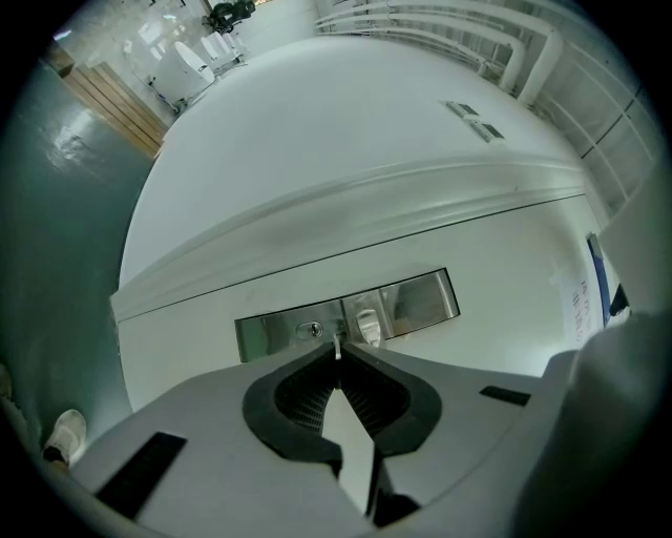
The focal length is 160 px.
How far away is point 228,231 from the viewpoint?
25.7cm

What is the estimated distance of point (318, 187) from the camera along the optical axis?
23.7 centimetres

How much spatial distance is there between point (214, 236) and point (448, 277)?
40.2 cm

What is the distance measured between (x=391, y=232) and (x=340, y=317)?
0.452 ft

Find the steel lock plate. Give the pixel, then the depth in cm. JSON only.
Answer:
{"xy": [420, 298], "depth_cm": 18.6}

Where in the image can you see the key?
(337, 346)

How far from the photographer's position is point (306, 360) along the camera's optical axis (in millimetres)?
74

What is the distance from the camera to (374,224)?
0.722 feet

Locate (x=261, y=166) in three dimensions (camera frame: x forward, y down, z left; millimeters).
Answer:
(257, -194, 138)

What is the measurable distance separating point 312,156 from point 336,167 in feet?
0.161

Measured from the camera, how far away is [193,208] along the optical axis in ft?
0.939

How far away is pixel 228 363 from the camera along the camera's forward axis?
0.726 ft

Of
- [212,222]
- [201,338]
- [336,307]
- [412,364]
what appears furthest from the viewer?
[212,222]

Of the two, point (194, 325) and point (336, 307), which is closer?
point (336, 307)

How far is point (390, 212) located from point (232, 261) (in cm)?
27.1

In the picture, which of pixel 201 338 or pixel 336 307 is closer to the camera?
pixel 336 307

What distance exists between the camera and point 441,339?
0.579 ft

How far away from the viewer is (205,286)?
262 millimetres

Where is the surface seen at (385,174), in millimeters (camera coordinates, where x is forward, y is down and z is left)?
(219, -144, -80)
